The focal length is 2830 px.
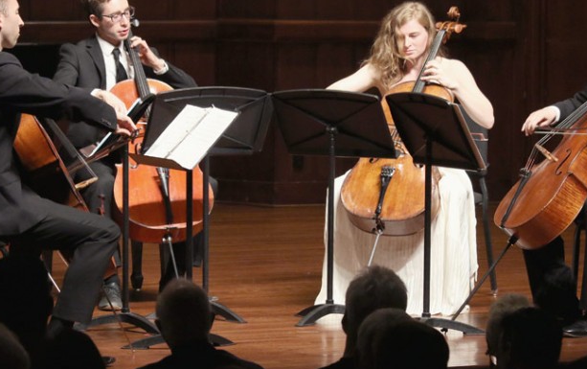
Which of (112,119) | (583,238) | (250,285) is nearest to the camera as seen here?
(112,119)

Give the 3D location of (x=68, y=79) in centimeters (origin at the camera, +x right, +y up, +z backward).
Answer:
(-97, 45, -1218)

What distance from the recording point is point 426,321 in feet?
34.7

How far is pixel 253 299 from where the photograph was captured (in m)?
12.3

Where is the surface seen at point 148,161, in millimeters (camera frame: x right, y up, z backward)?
(-524, 83, -10246)

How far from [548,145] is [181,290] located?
33.7 ft

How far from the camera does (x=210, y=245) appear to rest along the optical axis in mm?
15198

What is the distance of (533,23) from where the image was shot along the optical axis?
18411mm

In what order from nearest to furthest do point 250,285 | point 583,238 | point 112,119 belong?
point 112,119 < point 250,285 < point 583,238

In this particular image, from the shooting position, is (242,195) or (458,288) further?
(242,195)

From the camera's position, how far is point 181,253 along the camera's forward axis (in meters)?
12.7

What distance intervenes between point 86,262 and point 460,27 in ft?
6.59

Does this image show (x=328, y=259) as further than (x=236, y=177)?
No

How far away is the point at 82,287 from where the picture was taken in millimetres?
9953

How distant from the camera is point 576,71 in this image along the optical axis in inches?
716

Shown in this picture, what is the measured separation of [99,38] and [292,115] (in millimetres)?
1804

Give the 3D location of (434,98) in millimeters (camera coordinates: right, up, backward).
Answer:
(490, 300, -9850)

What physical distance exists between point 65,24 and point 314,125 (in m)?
7.38

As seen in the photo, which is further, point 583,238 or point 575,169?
point 583,238

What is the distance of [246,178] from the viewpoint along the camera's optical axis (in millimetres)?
18545

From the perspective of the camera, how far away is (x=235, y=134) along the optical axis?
10.7m

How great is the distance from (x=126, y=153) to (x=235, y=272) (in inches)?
116

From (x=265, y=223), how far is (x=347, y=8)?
6.87 feet
